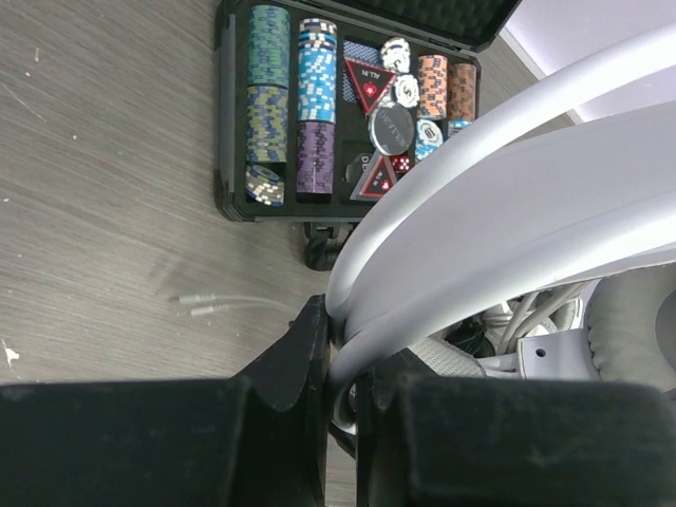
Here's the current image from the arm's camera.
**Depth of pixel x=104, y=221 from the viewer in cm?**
40.7 cm

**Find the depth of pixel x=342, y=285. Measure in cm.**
11.7 cm

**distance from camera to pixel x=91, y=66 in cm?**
39.0 cm

